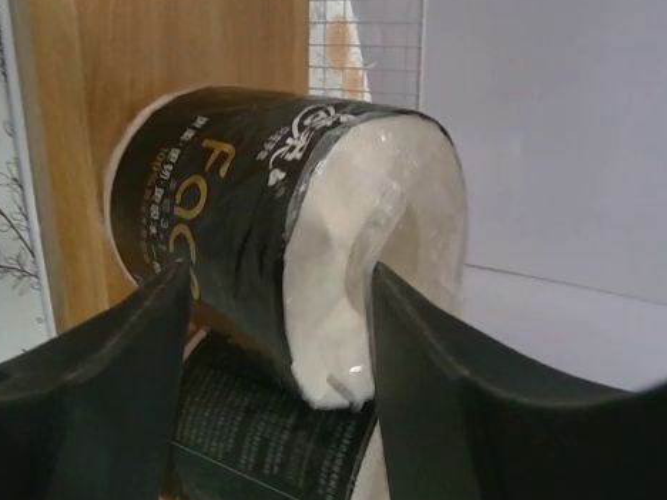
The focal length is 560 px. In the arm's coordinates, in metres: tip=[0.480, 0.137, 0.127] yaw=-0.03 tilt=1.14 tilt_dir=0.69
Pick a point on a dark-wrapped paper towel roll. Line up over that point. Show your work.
Dark-wrapped paper towel roll: at (282, 191)
Where the gripper would land: (269, 271)
Gap right in the picture ≈ 0.010 m
Gap up in the picture ≈ 0.019 m
Picture right, in the arm's axes = (cos(yaw), sin(yaw)) = (cos(-0.03), sin(-0.03)) = (1.000, -0.030)
Picture up, in the arm's axes = (-sin(yaw), cos(yaw)) = (0.030, 1.000)
Move = gap right · picture right + gap up · picture up = 0.010 · (1.000, -0.030) + 0.019 · (0.030, 1.000) = (0.011, 0.019) m
Goal = tip + move = (0.480, 0.137) + (0.011, 0.019) = (0.491, 0.156) m
Length of the move = √(0.011² + 0.019²) = 0.022 m
Lined up before moving (within 0.02 m)? 0.022 ≥ 0.02, so no
